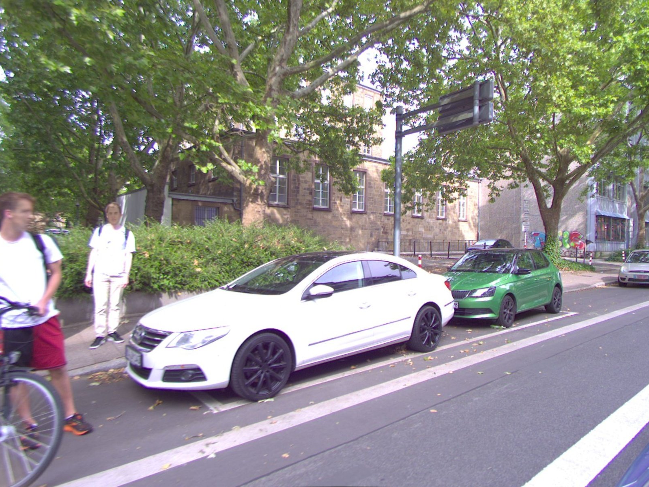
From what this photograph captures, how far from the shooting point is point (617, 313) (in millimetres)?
8364

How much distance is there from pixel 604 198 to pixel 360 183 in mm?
21821

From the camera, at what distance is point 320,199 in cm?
2887

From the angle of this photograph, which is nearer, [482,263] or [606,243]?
[482,263]

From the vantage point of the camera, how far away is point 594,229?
33.5 meters

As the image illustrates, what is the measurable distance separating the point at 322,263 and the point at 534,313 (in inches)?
241

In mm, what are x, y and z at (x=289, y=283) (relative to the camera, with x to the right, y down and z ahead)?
(-405, 440, 4680)

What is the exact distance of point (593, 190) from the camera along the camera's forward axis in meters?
33.6

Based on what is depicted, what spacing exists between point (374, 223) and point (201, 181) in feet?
43.7

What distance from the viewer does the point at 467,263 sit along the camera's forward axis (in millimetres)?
8503

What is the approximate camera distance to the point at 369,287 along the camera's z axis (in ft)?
16.5

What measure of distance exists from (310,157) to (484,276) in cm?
2196

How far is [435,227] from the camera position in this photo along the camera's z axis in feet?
121

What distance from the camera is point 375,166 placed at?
105 ft

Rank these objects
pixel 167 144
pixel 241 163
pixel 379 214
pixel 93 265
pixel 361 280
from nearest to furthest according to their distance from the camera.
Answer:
1. pixel 361 280
2. pixel 93 265
3. pixel 241 163
4. pixel 167 144
5. pixel 379 214

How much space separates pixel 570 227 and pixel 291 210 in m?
25.2

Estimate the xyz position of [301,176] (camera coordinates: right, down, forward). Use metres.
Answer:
(-1.59, -4.41, 27.75)

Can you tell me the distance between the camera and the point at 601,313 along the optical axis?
8418 mm

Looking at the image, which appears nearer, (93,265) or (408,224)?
(93,265)

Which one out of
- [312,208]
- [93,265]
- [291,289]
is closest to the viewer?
[291,289]

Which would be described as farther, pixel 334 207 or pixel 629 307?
pixel 334 207

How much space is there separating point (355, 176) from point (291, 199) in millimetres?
4766

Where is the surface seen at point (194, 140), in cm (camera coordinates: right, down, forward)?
(-289, -221, 911)
